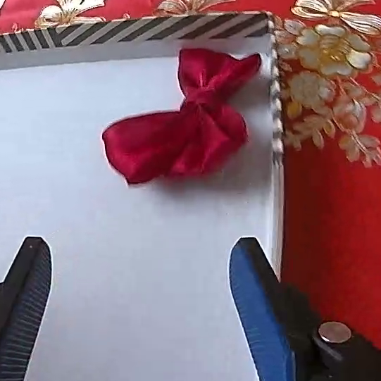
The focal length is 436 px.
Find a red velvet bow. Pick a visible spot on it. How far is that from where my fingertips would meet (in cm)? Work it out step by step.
Where the fingertips would meet: at (136, 259), depth ≈ 12.9 cm
Red velvet bow: at (179, 126), depth ≈ 23.0 cm
Forward = object depth - fingertip depth = 23.0 - 12.9 = 10.1 cm
Right of the fingertips ≈ 2.4 cm
Down from the fingertips ≈ -4.3 cm
Straight-line distance = √(forward² + right² + down²) = √(10.1² + 2.4² + (-4.3)²) = 11.2 cm
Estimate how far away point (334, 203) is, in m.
0.209
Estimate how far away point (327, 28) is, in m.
0.273
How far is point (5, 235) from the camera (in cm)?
25.0
